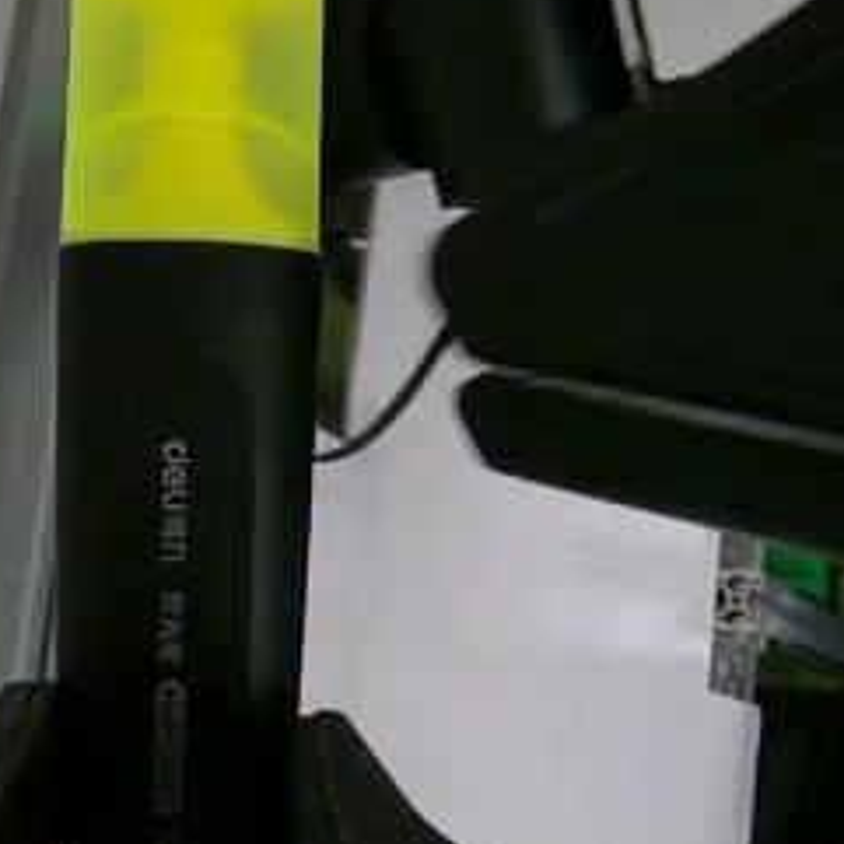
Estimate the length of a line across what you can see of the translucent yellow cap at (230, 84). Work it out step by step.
True span ≈ 2.5 cm
Edges: (70, 79), (319, 87)
Span in the image = sqrt((319 - 70)^2 + (87 - 79)^2) = 249 px
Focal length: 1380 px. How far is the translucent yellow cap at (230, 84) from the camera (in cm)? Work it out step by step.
Distance from the camera = focal length * true span / span in the image = 1380 * 2.5 / 249 = 13.9 cm
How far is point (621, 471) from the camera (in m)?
0.18
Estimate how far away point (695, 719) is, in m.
0.81
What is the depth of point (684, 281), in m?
0.12
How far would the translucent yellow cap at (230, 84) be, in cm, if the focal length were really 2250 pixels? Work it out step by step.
Distance from the camera = focal length * true span / span in the image = 2250 * 2.5 / 249 = 22.6 cm
